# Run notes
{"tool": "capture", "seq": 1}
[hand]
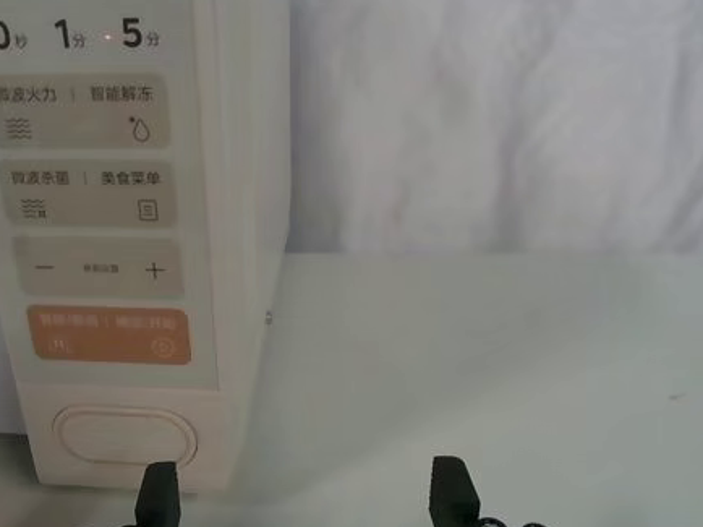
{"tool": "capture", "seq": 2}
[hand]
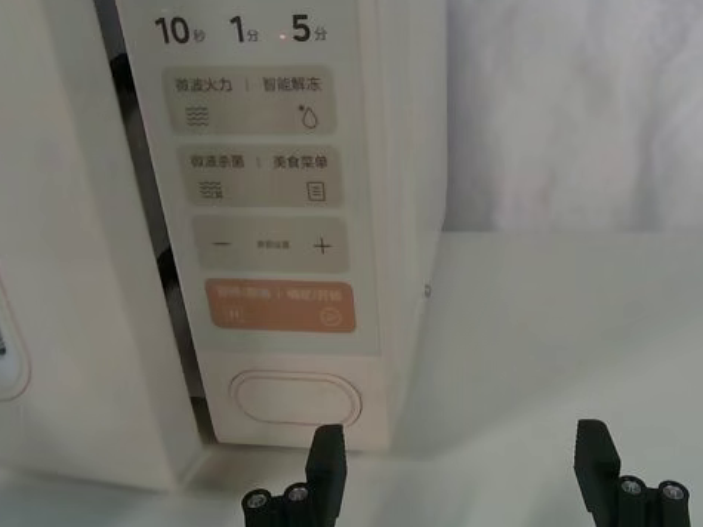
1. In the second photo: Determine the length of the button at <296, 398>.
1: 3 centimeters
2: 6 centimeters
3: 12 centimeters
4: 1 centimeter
2
